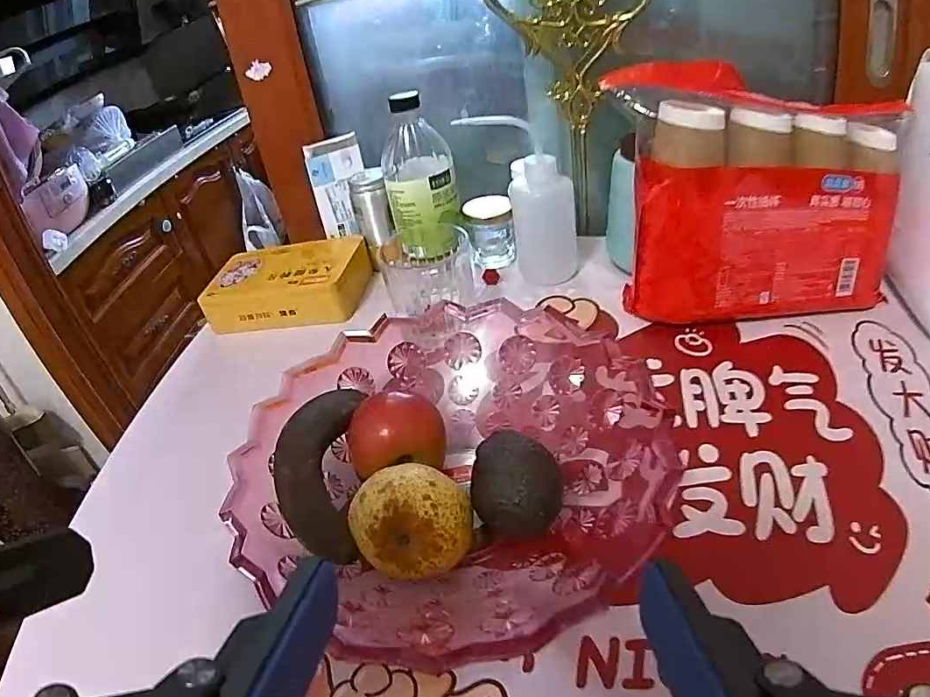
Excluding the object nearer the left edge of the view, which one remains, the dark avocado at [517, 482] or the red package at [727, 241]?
the red package
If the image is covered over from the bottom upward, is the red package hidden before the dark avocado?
no
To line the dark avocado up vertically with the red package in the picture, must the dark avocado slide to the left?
no
